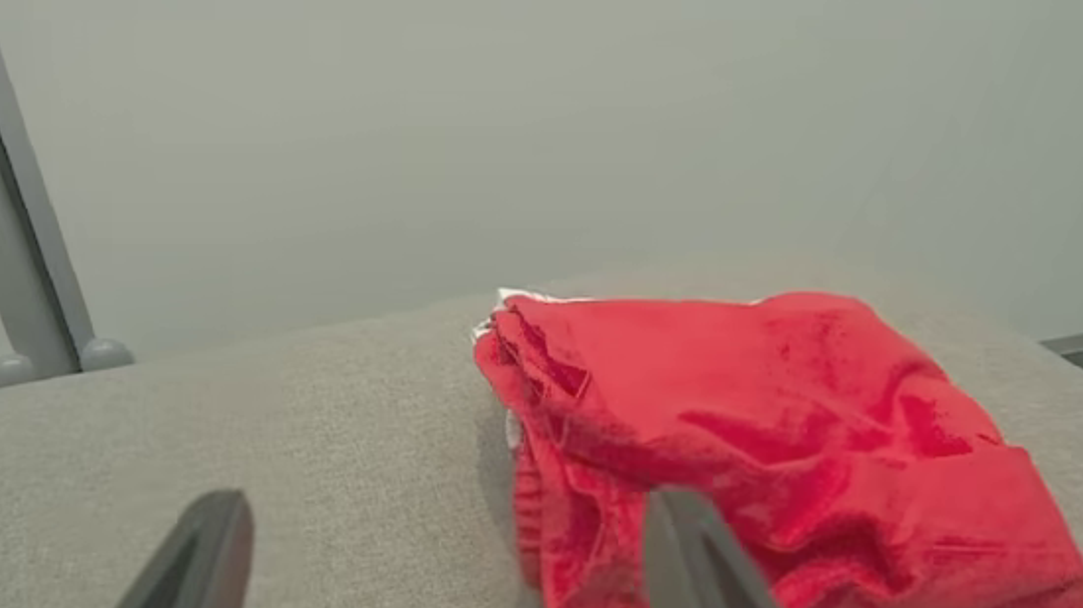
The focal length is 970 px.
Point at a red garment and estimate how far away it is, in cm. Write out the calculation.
Position in the image: (774, 406)
Opposite edges: (517, 463), (1035, 468)
Apparent size = √((1035 − 517)² + (468 − 463)²) = 518 px
Physical size ≈ 14.2 cm
Depth = focal length × physical size ÷ apparent size = 970 × 14.2 ÷ 518 = 26.6 cm
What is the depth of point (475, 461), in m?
0.346
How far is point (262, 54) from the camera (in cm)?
69.0
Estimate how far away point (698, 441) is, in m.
0.242
